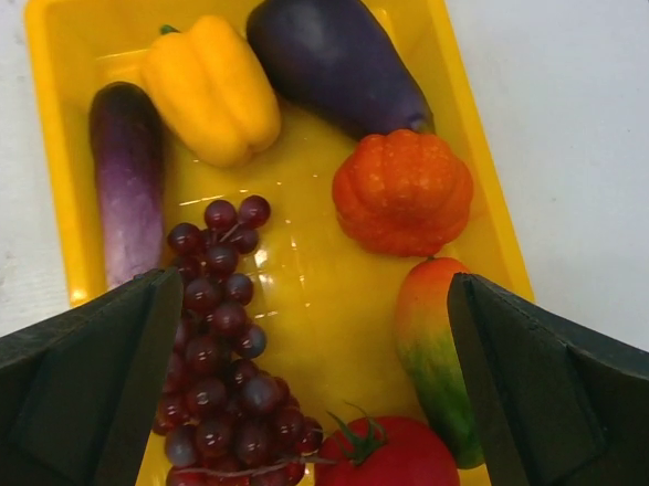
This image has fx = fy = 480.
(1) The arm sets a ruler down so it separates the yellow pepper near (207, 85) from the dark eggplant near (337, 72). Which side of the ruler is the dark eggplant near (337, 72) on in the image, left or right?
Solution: right
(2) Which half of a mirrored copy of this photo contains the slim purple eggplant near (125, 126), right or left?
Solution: right
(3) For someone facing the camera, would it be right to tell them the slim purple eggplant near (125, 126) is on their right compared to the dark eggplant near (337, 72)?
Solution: yes
